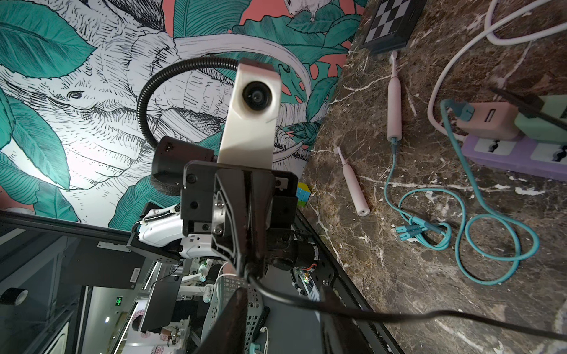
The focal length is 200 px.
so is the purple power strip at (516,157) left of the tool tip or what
no
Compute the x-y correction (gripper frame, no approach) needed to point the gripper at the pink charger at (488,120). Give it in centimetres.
20.9 centimetres right; 5.1 centimetres up
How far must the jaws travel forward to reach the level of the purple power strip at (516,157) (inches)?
5.4 inches
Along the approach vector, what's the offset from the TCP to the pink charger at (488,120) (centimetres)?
14.6 centimetres
